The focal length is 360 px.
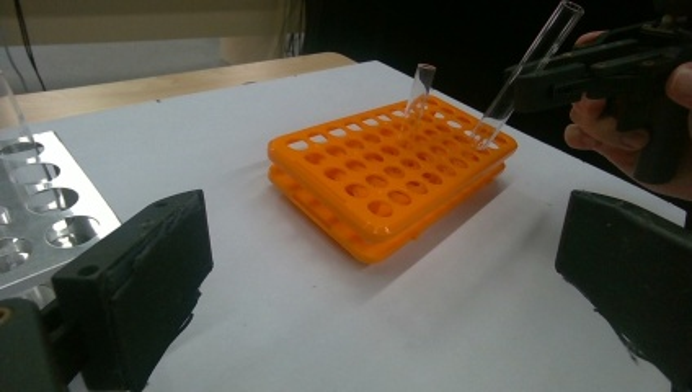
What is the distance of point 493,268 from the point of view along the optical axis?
0.954 ft

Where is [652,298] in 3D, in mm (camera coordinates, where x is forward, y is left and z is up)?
(70, -61, -20)

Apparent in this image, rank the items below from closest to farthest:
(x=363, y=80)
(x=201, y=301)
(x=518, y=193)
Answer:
1. (x=201, y=301)
2. (x=518, y=193)
3. (x=363, y=80)

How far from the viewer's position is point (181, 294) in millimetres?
75

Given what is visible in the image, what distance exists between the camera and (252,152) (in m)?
0.346

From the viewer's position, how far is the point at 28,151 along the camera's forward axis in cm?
18.0

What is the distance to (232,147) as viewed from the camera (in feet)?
1.134

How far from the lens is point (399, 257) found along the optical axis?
0.914ft

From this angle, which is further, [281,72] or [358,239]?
[281,72]

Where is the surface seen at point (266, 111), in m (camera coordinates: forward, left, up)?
(0.414, 0.092, 0.098)

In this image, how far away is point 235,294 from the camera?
0.738 feet

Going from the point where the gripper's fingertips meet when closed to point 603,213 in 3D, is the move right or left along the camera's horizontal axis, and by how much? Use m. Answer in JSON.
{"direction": "right", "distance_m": 0.049}

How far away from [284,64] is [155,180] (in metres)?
0.375

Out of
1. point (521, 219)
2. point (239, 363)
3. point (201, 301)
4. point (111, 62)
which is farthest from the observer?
point (111, 62)

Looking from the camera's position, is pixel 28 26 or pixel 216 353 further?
pixel 28 26

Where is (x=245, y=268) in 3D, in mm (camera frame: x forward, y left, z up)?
(242, 68, -50)

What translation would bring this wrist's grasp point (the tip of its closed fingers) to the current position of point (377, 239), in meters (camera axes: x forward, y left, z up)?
(0.121, -0.011, -0.026)

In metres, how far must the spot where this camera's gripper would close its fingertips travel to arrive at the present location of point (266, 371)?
0.135

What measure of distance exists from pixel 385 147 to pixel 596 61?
160 millimetres

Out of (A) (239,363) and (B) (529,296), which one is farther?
(B) (529,296)

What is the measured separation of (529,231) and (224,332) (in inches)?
11.23

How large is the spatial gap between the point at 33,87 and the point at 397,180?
1.537m

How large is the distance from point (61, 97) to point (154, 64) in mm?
1871

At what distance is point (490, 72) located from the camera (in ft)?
3.598

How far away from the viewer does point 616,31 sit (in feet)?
0.804

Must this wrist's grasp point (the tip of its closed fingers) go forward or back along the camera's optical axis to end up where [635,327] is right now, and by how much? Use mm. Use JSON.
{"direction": "back", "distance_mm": 38}

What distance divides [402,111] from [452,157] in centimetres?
8.7
